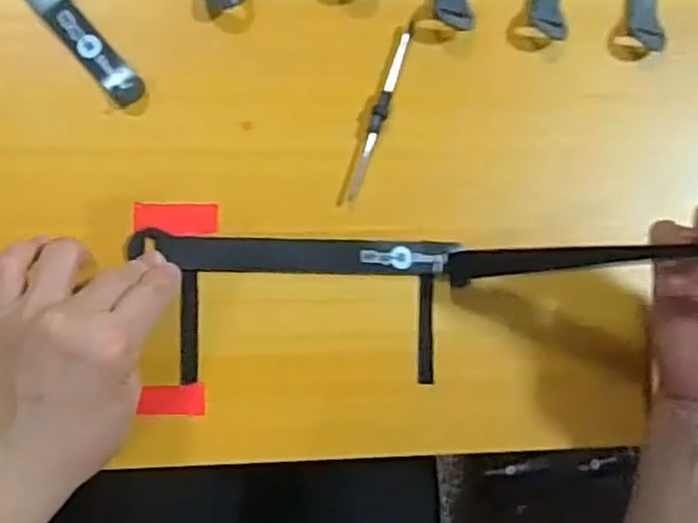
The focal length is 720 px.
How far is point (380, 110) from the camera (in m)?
0.422
